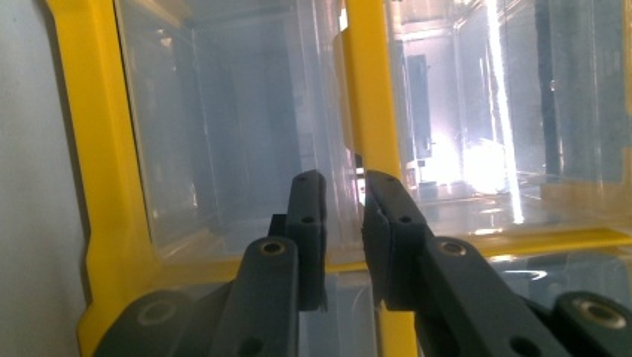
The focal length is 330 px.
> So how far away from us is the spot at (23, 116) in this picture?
About 4.1 in.
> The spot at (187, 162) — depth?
About 4.1 in.
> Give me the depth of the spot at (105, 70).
About 4.1 in.
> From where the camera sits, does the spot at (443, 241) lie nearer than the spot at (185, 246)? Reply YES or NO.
YES.
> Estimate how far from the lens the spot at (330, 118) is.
About 3.5 in.
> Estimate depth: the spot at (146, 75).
About 3.8 in.
